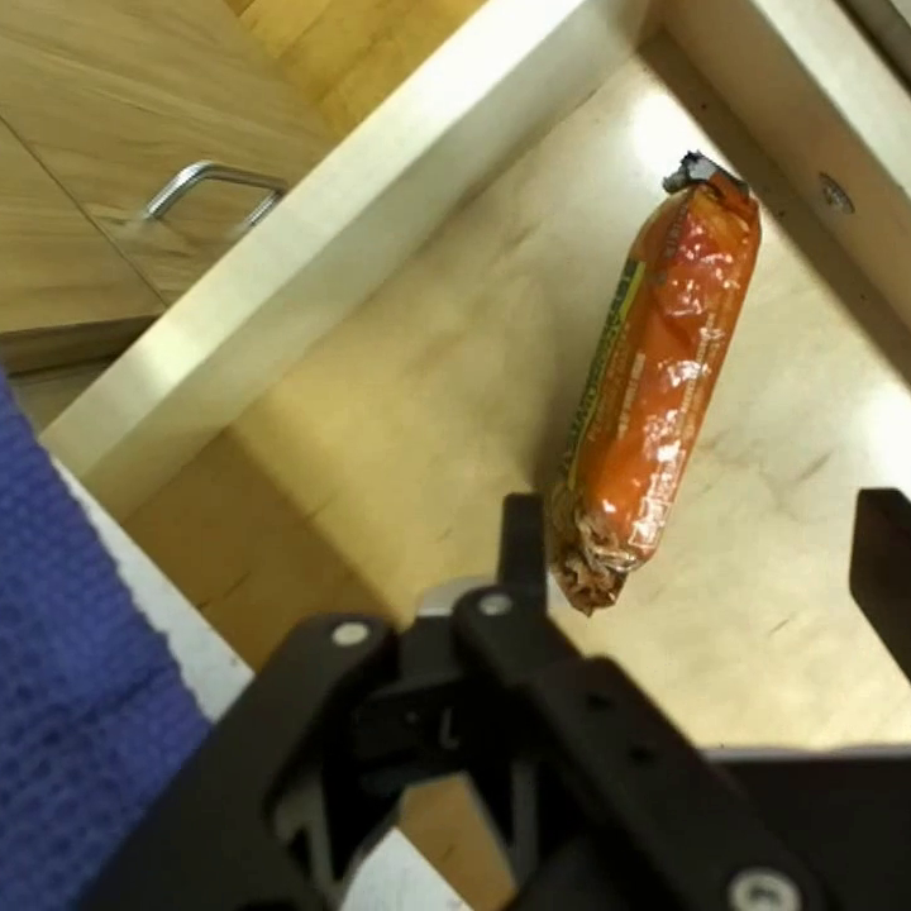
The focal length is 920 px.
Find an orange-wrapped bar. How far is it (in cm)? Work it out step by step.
Position in the image: (658, 380)
Edge pixels: (574, 606), (723, 169)
Size in pixels = sqrt((723 - 574)^2 + (606 - 169)^2) = 462 px
Actual size ≈ 12.2 cm
Distance = focal length * actual size / size in pixels = 920 * 12.2 / 462 = 24.3 cm
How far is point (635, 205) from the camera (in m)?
0.273
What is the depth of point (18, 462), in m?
0.136
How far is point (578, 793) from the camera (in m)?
0.086
